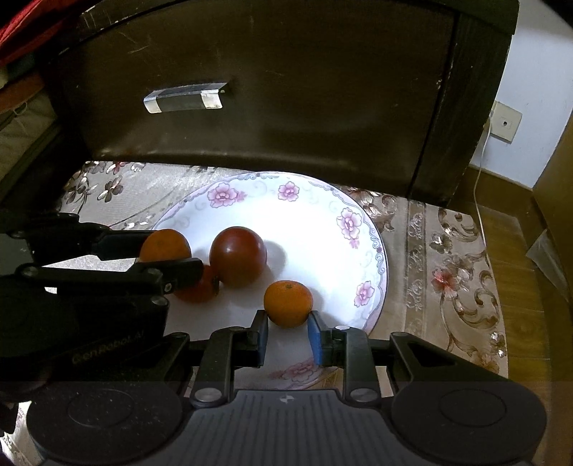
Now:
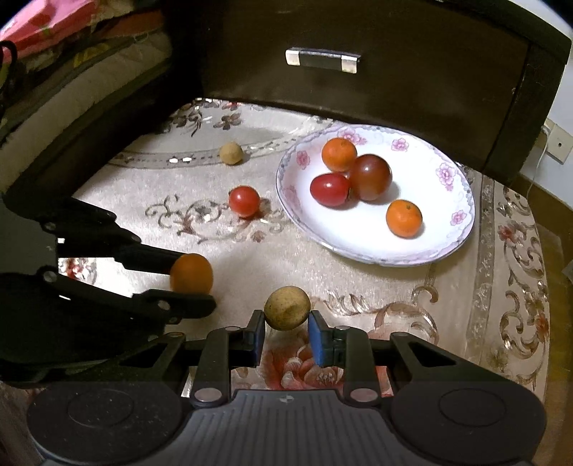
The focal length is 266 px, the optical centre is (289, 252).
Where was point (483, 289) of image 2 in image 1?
hidden
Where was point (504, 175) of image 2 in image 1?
[437, 193]
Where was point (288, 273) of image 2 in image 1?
hidden
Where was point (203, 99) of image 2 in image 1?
[91, 162]
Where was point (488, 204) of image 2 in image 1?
[417, 242]
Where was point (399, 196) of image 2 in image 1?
[284, 268]
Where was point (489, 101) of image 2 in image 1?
[405, 105]
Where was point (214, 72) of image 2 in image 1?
[94, 132]
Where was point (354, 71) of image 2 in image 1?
[218, 105]
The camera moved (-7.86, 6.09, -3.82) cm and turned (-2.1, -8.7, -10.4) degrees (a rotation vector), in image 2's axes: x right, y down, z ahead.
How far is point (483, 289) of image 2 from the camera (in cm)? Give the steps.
Match in image 1: hidden, so can't triangulate
Depth by eye ≈ 18.1 cm
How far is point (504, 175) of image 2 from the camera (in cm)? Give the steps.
Match in image 1: (437, 193)
Lens distortion: too large to triangulate
Depth by eye ≈ 24.2 cm
